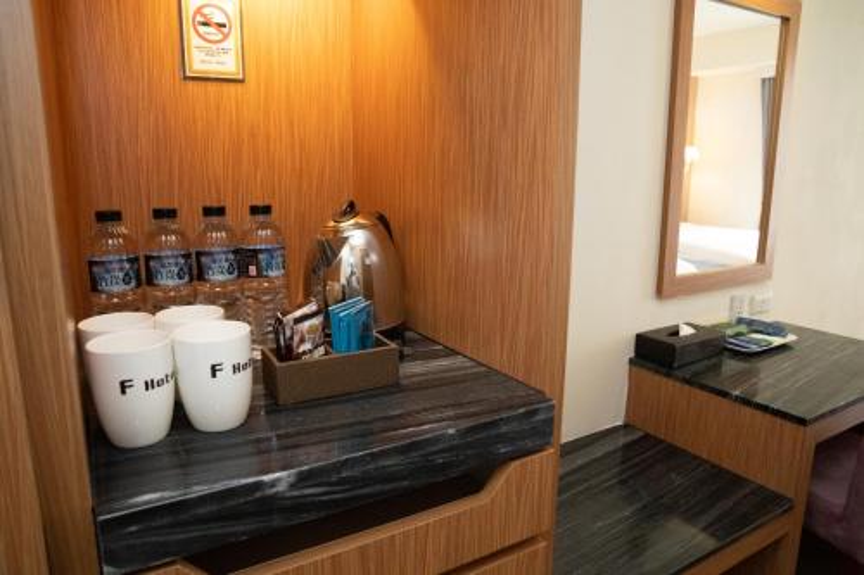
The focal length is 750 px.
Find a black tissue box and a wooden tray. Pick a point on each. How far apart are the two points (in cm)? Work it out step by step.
Black tissue box: pixel (678, 346), depth ≈ 151.0 cm
Wooden tray: pixel (330, 373), depth ≈ 89.5 cm
Gap across the image ≈ 62.0 cm
Depth gap = 151.0 − 89.5 = 61.5 cm
Distance = √(gap across the image² + depth gap²) = √(62.0² + 61.5²) = 87.3 cm
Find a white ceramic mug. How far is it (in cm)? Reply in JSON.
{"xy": [132, 385], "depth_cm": 75.8}
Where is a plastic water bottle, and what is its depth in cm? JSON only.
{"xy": [263, 273], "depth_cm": 105.7}
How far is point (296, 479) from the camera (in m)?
0.757
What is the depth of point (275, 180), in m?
1.160
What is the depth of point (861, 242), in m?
2.169
